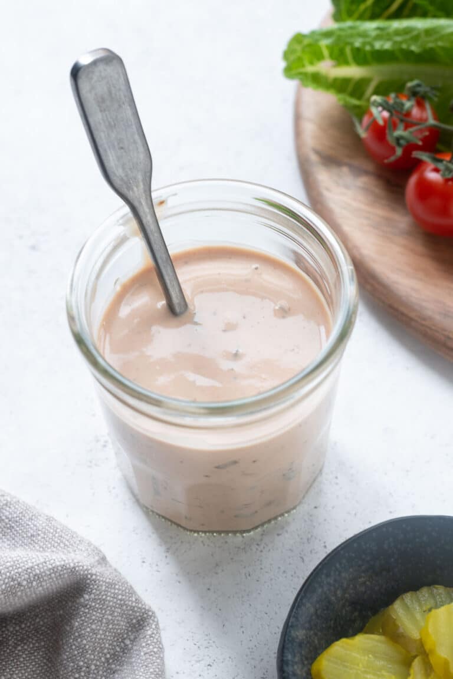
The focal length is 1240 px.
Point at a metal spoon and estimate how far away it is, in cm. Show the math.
Location: (124, 153)
Edge pixels: (89, 52), (179, 314)
Apparent span = √((179 − 89)² + (314 − 52)²) = 277 px
True span ≈ 7.4 cm
Distance from the camera = focal length × true span / apparent span = 1240 × 7.4 / 277 = 33.1 cm
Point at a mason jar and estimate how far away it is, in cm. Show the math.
Location: (236, 432)
Edge pixels: (214, 180), (222, 530)
Apparent span = √((222 − 214)² + (530 − 180)²) = 350 px
True span ≈ 10.6 cm
Distance from the camera = focal length × true span / apparent span = 1240 × 10.6 / 350 = 37.6 cm
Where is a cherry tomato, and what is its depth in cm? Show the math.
Location: (386, 148)
Edge pixels: (366, 148), (437, 119)
Apparent span = √((437 − 366)² + (148 − 119)²) = 77 px
True span ≈ 3.0 cm
Distance from the camera = focal length × true span / apparent span = 1240 × 3.0 / 77 = 48.3 cm
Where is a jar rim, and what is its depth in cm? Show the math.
Location: (241, 403)
Edge pixels: (82, 352), (355, 275)
Apparent span = √((355 − 82)² + (352 − 275)²) = 284 px
True span ≈ 8.0 cm
Distance from the camera = focal length × true span / apparent span = 1240 × 8.0 / 284 = 34.9 cm
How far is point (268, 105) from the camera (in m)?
0.522
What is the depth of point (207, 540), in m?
0.407
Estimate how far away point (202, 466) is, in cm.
36.6
